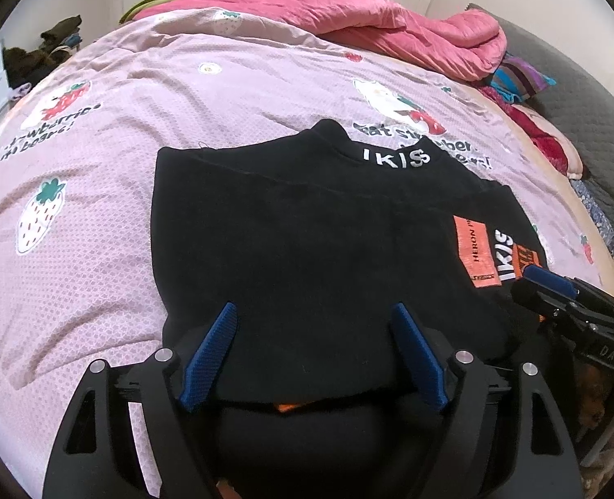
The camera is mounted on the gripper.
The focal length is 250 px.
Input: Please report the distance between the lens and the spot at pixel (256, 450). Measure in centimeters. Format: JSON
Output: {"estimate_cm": 8.8}
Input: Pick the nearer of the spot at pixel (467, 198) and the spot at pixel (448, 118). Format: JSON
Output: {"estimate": "spot at pixel (467, 198)"}
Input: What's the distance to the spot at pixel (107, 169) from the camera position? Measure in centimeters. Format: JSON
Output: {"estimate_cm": 15.4}
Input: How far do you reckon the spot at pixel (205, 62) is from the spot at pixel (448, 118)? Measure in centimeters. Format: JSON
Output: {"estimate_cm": 42.5}
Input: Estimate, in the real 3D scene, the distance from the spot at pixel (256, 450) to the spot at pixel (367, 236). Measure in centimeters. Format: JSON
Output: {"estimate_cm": 14.3}
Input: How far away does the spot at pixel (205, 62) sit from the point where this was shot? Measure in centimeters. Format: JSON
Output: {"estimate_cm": 27.3}
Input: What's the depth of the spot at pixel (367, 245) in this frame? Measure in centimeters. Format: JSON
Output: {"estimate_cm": 16.0}
